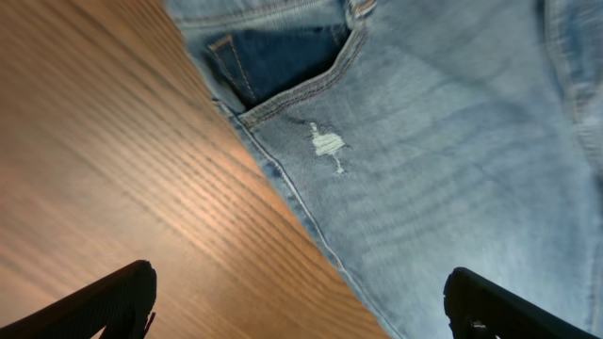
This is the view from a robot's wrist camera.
In this image, is the rip at 327,141 less than 10 inches from the tips of the fingers? Return a boolean. true
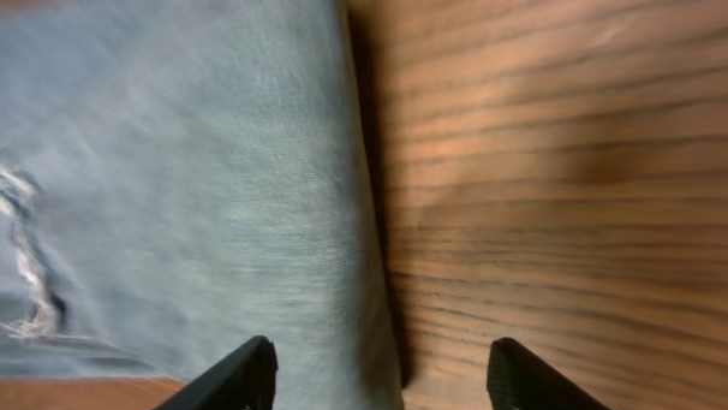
In this image, is the rip at 19,192 less than 21 inches from the tips of the fingers? Return a boolean. true
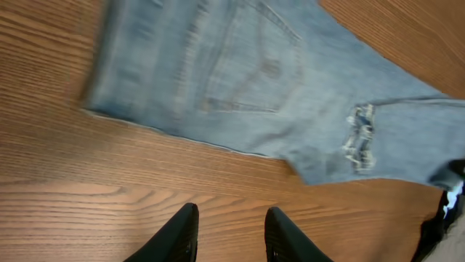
In this image, is the rip at 357,145 less than 9 inches from the tips of the fingers? Return a boolean. false
